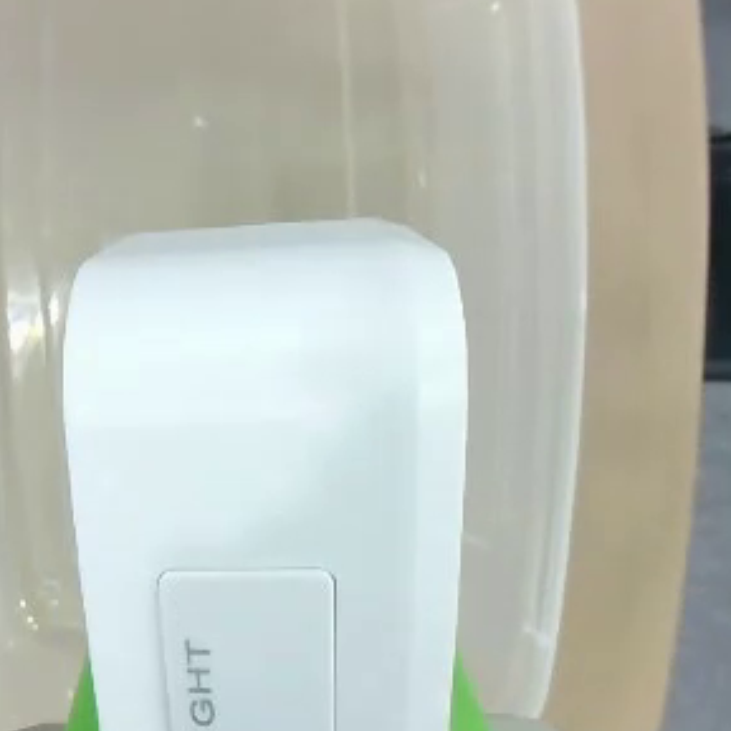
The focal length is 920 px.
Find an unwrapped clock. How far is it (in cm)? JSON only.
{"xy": [261, 517], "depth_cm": 9.9}
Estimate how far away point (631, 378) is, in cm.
37.1
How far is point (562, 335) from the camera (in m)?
0.261
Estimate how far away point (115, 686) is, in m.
0.105
